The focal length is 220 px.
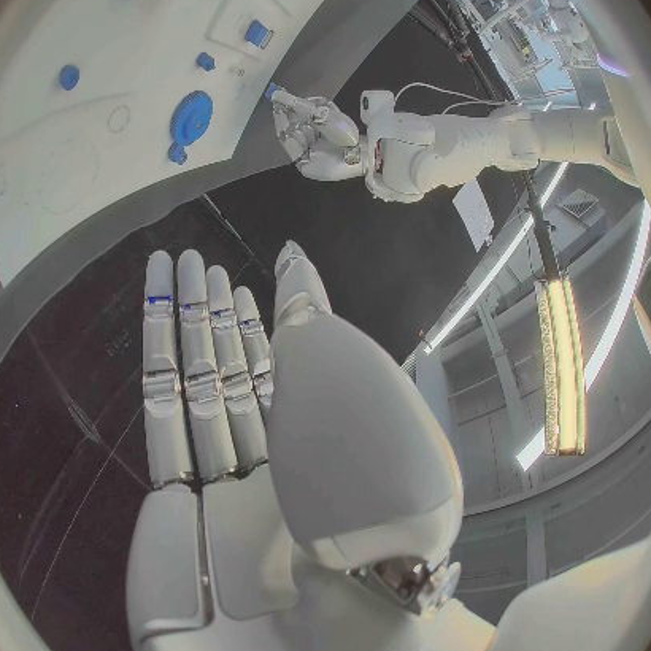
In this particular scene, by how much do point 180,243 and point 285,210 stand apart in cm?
48.5

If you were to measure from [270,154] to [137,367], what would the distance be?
64.3cm

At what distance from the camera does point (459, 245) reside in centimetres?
106.0

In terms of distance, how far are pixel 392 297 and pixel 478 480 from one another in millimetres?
2440

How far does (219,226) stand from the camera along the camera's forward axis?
89.0cm

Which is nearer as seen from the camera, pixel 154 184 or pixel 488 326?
pixel 154 184

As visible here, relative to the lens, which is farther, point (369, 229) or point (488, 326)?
point (488, 326)

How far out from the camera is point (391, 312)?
1144 mm

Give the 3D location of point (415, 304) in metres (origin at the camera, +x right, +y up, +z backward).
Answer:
(0.500, 0.096, -1.141)

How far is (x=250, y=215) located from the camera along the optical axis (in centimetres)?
93.6

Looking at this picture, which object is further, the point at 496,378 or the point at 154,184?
the point at 496,378

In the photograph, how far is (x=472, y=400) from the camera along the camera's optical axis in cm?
263.6

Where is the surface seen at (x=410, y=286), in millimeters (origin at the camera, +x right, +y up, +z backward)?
(461, 169, -1113)

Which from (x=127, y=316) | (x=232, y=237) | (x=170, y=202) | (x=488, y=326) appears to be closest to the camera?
(x=170, y=202)

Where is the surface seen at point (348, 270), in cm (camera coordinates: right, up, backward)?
(11.6, 22.0, -106.6)

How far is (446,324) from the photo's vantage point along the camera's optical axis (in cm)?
240.0

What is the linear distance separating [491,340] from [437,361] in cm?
97.4

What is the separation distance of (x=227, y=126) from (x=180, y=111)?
0.412ft

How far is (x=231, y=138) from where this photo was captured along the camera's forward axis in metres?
0.30

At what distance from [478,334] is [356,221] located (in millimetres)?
2964

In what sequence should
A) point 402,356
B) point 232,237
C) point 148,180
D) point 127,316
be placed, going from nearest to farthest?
point 148,180 → point 127,316 → point 232,237 → point 402,356

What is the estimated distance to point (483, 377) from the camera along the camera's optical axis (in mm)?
2536

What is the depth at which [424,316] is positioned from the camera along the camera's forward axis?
116.5 cm
